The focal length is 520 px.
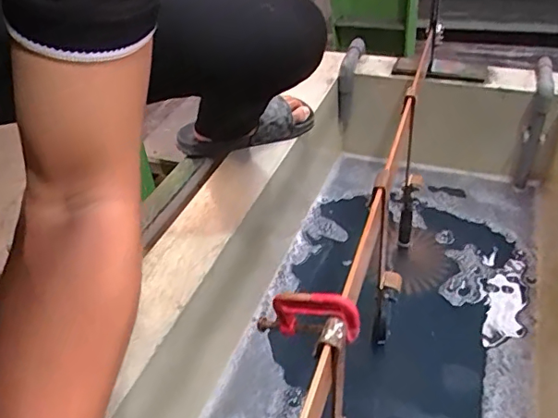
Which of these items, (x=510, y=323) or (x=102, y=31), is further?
(x=510, y=323)

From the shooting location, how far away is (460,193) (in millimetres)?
1194

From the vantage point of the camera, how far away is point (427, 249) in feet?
3.547

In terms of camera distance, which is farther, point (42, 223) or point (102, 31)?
point (42, 223)

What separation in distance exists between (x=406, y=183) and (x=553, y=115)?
317mm

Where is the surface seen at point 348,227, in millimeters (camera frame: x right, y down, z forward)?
(151, 41, 1116)

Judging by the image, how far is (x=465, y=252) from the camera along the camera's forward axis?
1.040 metres

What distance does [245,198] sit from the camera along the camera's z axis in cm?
87.8

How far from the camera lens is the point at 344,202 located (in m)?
1.170

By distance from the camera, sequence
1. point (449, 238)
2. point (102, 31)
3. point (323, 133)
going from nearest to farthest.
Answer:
point (102, 31) → point (449, 238) → point (323, 133)

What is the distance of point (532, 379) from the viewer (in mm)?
827

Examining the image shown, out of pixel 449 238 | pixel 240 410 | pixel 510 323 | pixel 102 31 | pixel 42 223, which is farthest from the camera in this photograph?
pixel 449 238

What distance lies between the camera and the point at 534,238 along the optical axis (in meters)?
1.047

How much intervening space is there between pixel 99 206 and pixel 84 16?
0.102m

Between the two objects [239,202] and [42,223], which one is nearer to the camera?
[42,223]

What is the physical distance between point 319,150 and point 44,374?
38.91 inches

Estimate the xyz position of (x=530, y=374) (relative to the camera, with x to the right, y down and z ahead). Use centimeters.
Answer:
(40.4, 26.5, 83.1)

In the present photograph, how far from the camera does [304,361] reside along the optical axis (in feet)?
2.838

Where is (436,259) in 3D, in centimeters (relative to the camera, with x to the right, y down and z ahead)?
(32.4, 10.4, 106.5)

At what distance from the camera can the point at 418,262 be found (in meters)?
1.071

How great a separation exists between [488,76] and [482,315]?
502 millimetres

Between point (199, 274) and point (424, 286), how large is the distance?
0.502m

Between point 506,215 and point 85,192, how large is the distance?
3.396 ft
